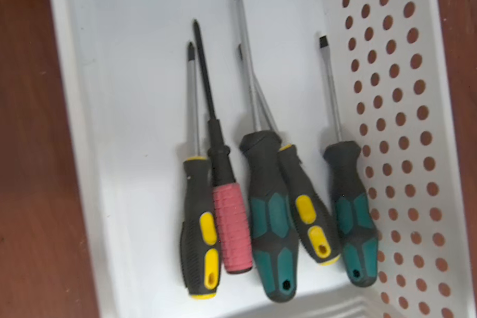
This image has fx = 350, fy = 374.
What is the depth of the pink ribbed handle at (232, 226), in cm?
21.5
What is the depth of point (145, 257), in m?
0.23
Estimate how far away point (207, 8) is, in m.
0.24
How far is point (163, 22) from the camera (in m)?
0.24
